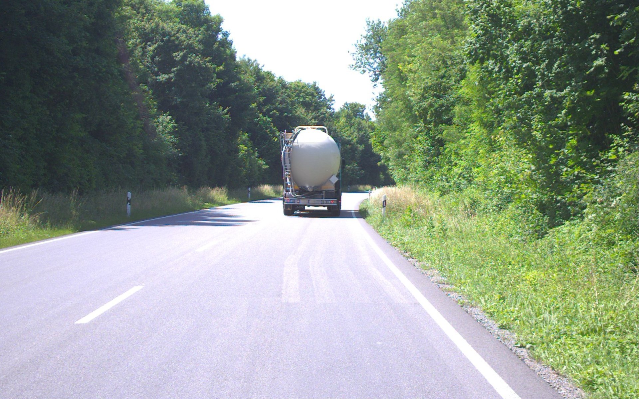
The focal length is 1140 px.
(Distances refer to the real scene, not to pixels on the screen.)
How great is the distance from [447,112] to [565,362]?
1691 inches

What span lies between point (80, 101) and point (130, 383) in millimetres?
44746

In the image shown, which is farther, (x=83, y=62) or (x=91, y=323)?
(x=83, y=62)

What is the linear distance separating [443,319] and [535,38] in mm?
16170

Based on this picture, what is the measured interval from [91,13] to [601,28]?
22.2 m

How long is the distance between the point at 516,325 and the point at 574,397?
3800 millimetres

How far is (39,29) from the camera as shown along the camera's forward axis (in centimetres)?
3917

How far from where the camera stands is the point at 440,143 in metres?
64.3

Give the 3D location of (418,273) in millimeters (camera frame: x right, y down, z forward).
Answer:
(1670, 1283, 18825)

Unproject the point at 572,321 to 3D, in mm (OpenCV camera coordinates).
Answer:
(2847, 1397, 12726)

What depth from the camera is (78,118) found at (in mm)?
46543

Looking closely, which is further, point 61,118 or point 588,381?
point 61,118

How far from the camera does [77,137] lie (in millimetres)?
47648

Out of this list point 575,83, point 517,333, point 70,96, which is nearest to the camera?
point 517,333

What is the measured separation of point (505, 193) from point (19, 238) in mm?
17622

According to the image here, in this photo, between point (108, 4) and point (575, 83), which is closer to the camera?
point (575, 83)

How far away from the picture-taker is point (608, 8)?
82.7 ft

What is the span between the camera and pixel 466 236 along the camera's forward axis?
26.2m

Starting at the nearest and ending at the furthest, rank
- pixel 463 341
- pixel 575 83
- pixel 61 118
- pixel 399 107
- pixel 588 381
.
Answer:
pixel 588 381 < pixel 463 341 < pixel 575 83 < pixel 61 118 < pixel 399 107

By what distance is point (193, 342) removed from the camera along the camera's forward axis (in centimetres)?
1058

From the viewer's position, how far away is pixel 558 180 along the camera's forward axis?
88.6 ft

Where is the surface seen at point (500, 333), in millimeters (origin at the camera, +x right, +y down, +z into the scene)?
(1930, 1447, 12030)

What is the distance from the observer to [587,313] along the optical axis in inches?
523
